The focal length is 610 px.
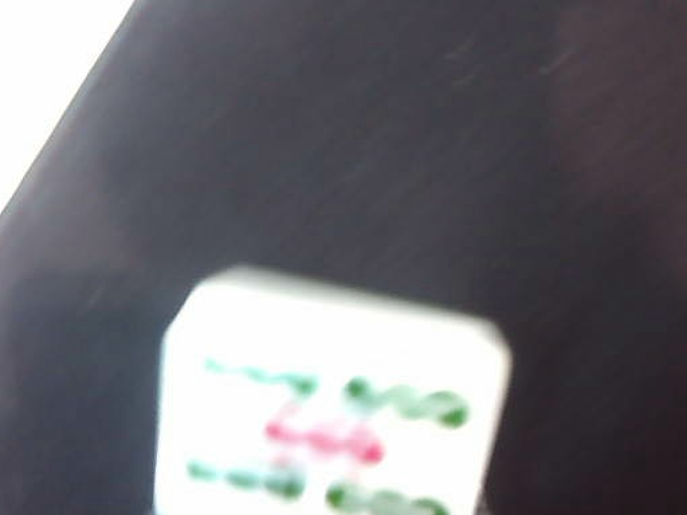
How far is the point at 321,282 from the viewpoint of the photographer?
0.10 meters

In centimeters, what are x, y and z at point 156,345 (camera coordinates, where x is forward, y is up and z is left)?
(10.7, -1.5, 3.2)

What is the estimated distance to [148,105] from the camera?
0.335ft

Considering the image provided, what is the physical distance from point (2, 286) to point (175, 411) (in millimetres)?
43

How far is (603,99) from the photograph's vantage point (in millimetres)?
93

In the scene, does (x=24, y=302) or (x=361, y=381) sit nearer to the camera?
(x=361, y=381)

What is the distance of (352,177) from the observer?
9.9 centimetres

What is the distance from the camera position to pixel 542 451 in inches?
3.97

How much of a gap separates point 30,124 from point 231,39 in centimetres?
3.7

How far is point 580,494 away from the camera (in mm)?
101

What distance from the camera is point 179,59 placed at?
10.1 centimetres

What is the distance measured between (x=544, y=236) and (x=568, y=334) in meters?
0.02

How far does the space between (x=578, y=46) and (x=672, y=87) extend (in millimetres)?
16

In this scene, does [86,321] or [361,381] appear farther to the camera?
[86,321]

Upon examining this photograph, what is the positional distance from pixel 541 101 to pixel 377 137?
0.085 feet

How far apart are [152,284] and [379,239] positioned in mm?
39

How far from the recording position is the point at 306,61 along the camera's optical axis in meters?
0.10

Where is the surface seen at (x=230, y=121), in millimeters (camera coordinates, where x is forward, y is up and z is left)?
(101, 22, 18)

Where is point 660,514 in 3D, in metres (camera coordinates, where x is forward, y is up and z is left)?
(0.100, -0.044, -0.054)

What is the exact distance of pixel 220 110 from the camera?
101 mm
